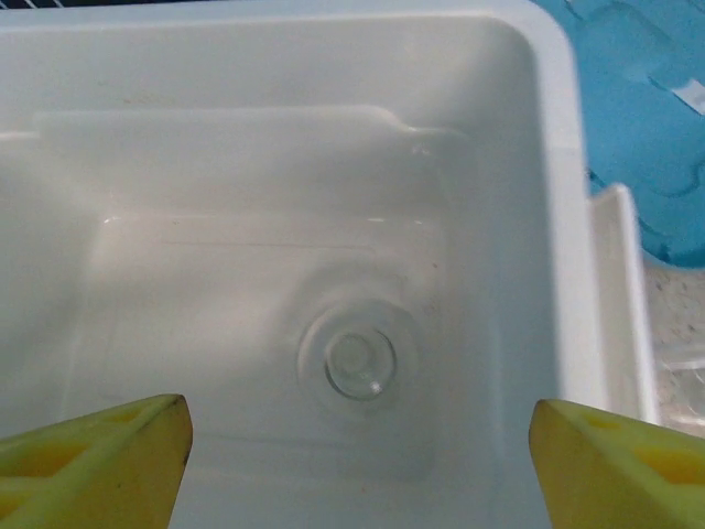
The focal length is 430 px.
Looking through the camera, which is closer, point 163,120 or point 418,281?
point 163,120

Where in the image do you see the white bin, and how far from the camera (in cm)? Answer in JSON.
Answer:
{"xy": [551, 165], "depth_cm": 13.6}

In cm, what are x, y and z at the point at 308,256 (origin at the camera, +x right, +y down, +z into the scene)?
(-3.2, -0.6, 31.6)

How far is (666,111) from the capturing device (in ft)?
1.032

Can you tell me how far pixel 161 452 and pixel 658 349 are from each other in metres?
0.307

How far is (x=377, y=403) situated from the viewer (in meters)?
0.284

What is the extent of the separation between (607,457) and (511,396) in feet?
0.329

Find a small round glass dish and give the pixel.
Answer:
[357,363]

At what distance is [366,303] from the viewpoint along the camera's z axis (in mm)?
301

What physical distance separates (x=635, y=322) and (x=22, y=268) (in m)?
0.346

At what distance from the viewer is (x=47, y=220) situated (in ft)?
0.986

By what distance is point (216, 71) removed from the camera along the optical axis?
19.3 centimetres

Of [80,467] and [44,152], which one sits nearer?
[80,467]

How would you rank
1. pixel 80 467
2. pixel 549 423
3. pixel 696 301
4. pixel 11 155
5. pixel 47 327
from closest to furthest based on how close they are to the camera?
pixel 80 467 < pixel 549 423 < pixel 11 155 < pixel 696 301 < pixel 47 327

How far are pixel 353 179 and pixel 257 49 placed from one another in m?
0.106

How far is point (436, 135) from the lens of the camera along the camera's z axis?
21.6cm

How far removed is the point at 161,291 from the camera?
321 mm

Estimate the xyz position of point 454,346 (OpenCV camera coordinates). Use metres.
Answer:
(0.069, 0.056, 0.291)

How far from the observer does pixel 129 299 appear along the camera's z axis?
322 mm
